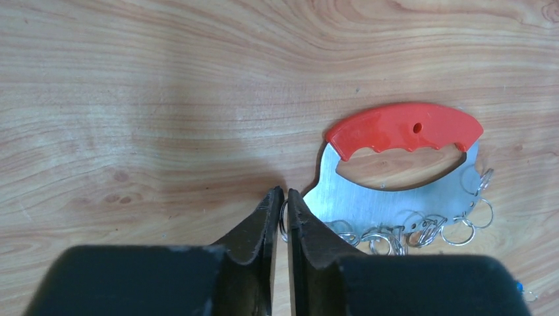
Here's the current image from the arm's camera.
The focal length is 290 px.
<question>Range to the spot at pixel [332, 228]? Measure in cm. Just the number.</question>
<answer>17.1</answer>
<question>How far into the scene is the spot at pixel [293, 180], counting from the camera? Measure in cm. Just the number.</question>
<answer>15.5</answer>
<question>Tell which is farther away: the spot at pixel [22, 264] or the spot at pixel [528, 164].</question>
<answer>spot at pixel [528, 164]</answer>
